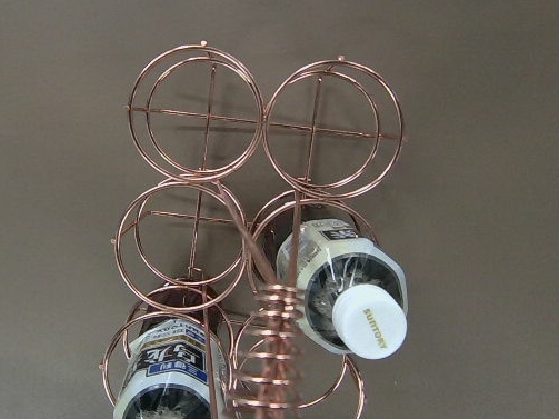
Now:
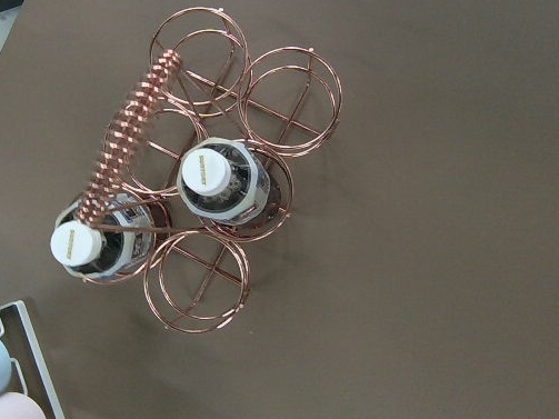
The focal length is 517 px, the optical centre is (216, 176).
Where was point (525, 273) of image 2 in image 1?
out of view
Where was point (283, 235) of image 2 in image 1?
hidden
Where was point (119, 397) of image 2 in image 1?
out of view
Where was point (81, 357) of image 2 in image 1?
out of view
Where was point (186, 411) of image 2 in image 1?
out of view
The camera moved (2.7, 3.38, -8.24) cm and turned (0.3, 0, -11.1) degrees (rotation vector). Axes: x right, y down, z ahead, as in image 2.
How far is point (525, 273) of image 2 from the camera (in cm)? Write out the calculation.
In image 1: out of view, so can't triangulate
Depth: about 48.6 cm
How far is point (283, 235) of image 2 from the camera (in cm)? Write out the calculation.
In image 1: hidden, so can't triangulate
Depth: about 52.2 cm
